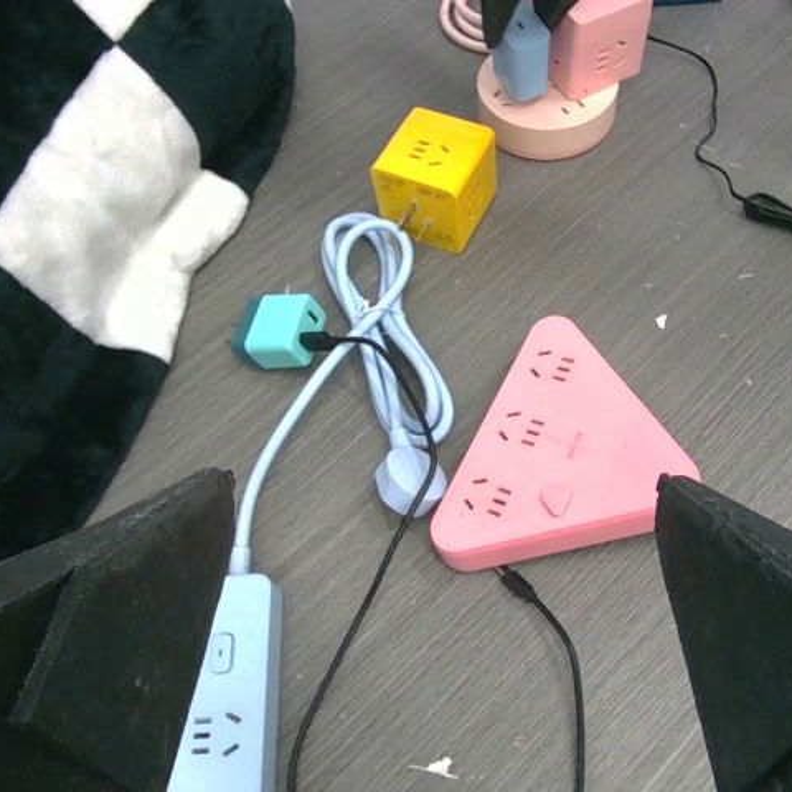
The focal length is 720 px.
**Question:** Is it wrong to say the yellow cube socket seen at (433, 169) isn't to the right of the pink triangular power strip seen at (570, 457)?
[a] no
[b] yes
**Answer:** a

**Question:** Someone meant to say 'the left one' of the pink triangular power strip seen at (570, 457) and the yellow cube socket seen at (433, 169), as the camera sees them, but said 'the right one' by mistake. Which did they intend, the pink triangular power strip seen at (570, 457) or the yellow cube socket seen at (433, 169)?
[a] the pink triangular power strip
[b] the yellow cube socket
**Answer:** b

